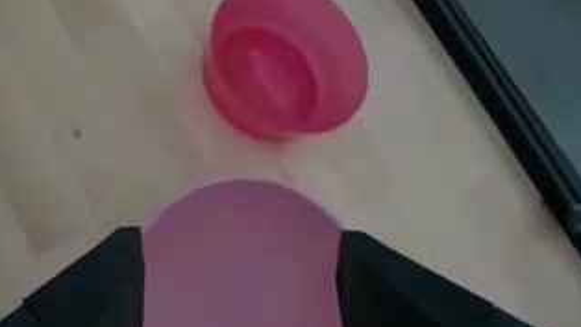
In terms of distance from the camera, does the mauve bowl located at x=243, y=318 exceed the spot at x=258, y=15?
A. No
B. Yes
A

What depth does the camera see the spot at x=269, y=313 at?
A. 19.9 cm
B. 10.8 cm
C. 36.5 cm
C

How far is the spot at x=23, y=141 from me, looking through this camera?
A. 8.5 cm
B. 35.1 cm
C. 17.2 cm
B

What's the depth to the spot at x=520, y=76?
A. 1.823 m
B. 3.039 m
A

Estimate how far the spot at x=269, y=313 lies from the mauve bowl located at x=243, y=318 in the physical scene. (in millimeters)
16 mm

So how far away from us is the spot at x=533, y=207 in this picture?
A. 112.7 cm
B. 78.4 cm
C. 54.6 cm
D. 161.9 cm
C

